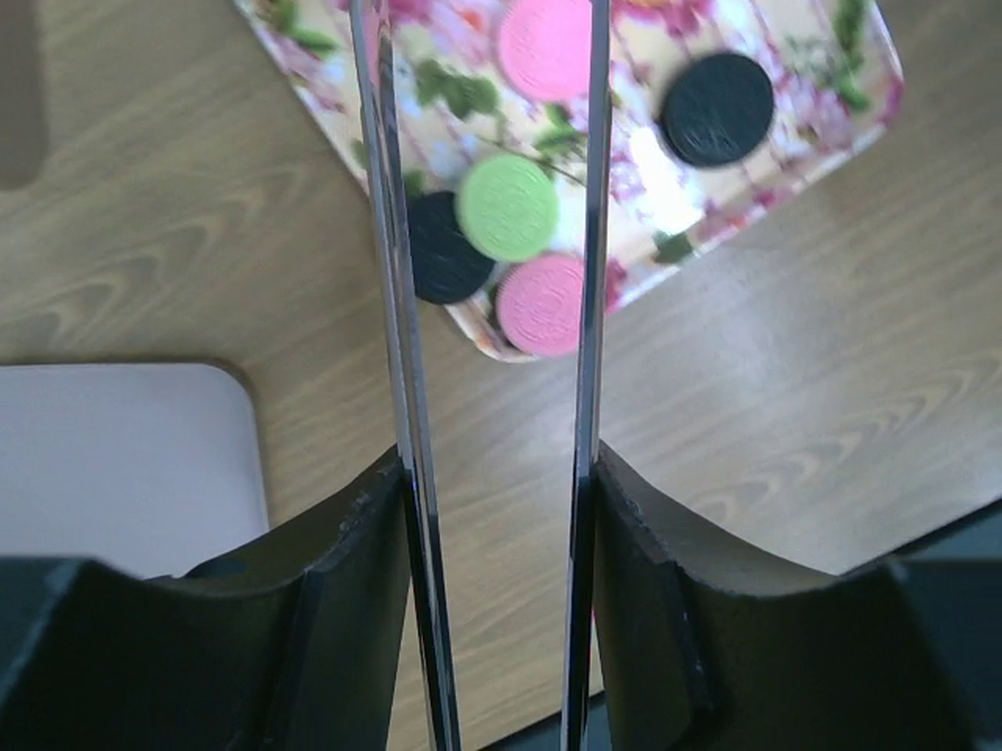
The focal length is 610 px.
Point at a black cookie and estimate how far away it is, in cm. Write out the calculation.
Position in the image: (717, 108)
Endpoints: (676, 153), (761, 67)
Apparent size = √((761 − 676)² + (153 − 67)²) = 121 px
True size ≈ 4.9 cm
Depth = focal length × true size / apparent size = 610 × 4.9 / 121 = 24.7 cm
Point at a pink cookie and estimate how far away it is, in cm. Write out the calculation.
Position in the image: (544, 35)
Endpoints: (498, 50), (589, 50)
Apparent size = 589 − 498 = 91 px
True size ≈ 3.7 cm
Depth = focal length × true size / apparent size = 610 × 3.7 / 91 = 24.8 cm
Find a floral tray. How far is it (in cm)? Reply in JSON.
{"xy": [825, 53], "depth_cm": 26.3}
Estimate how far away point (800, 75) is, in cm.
26.4
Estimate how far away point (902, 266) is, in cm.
29.0
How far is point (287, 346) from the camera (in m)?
0.280
